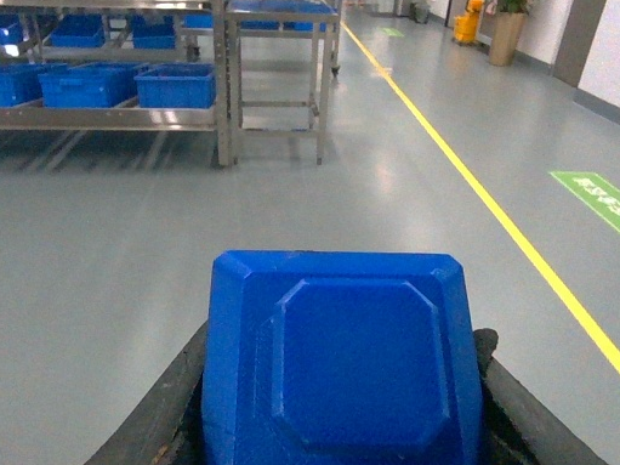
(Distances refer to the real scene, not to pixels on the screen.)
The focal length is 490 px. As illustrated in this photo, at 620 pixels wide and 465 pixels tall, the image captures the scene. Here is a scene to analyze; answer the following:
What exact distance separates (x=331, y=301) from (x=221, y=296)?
17 millimetres

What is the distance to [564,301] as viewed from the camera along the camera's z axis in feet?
5.718

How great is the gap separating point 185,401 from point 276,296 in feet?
0.066

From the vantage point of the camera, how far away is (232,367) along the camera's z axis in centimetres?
7.1

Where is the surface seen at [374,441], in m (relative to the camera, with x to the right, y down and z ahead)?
(0.009, 0.028, 0.065)

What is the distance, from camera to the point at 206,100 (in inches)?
91.02

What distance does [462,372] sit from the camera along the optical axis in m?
0.073

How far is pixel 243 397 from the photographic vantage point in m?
0.068

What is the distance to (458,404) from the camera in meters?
0.071

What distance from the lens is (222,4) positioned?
2.165m

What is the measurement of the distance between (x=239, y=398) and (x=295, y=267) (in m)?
0.021

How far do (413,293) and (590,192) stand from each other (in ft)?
9.422

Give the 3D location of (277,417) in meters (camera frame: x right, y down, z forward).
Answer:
(-0.004, 0.025, 0.066)

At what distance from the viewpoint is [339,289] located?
0.074m

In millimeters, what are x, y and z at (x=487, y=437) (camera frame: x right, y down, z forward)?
(27, 32, 77)

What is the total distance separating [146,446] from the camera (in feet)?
0.208

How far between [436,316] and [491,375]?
0.051 ft
